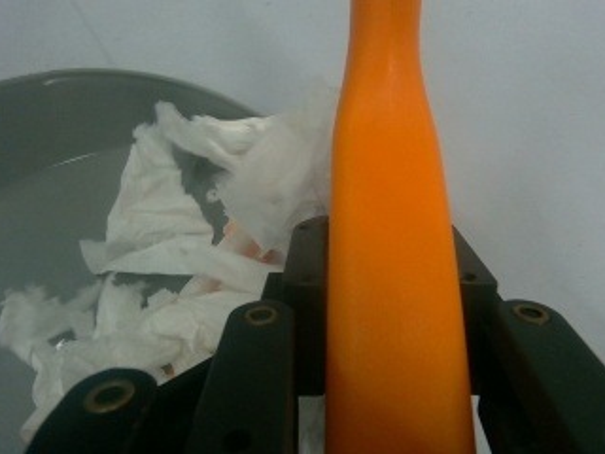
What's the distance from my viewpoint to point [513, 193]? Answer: Around 142 mm
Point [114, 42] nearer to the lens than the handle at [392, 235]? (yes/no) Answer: No
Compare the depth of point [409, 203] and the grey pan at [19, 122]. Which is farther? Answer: The grey pan at [19, 122]
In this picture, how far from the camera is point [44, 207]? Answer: Around 176 mm
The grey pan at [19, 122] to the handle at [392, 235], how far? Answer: Around 193 mm
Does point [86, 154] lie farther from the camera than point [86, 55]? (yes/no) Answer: No
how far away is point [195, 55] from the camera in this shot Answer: Around 199 mm
